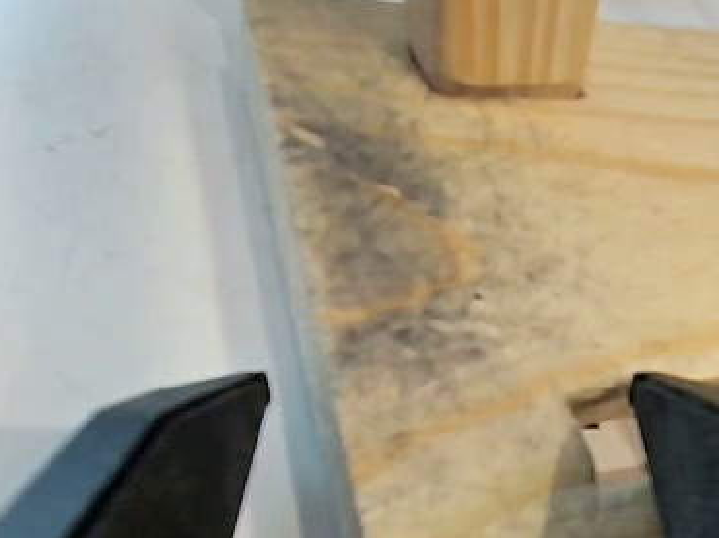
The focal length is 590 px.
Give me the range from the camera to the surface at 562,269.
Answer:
12 cm.
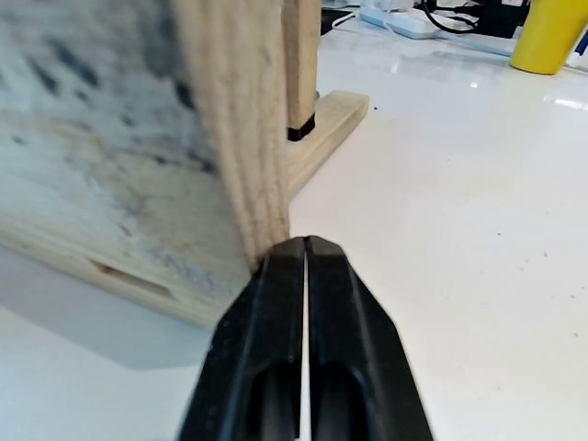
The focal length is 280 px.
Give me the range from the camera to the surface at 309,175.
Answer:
20 cm.
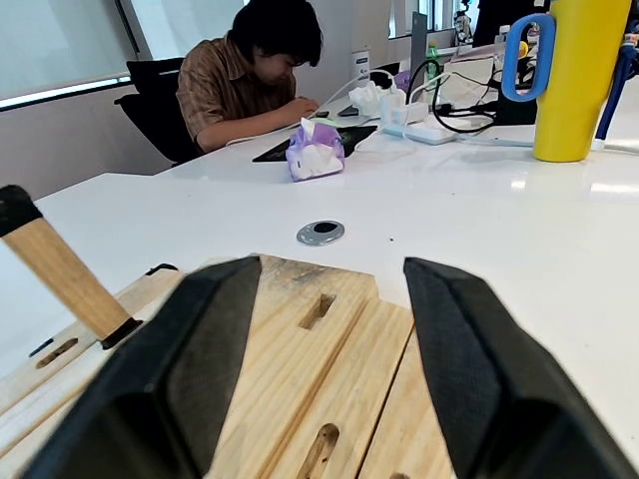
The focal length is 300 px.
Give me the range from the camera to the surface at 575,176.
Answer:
38 cm.
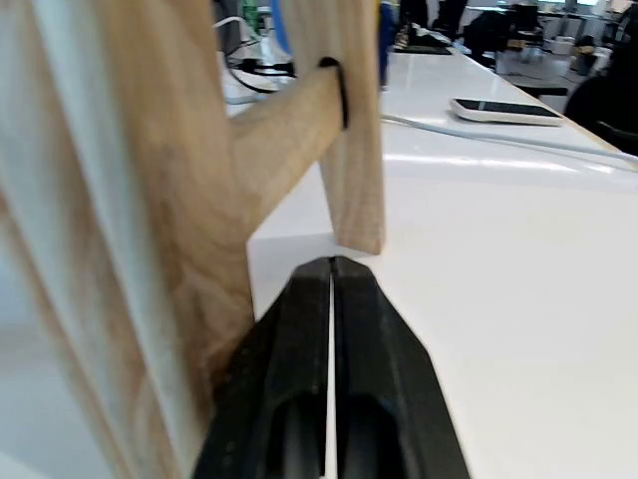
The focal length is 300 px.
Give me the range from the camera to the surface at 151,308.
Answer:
6 cm.
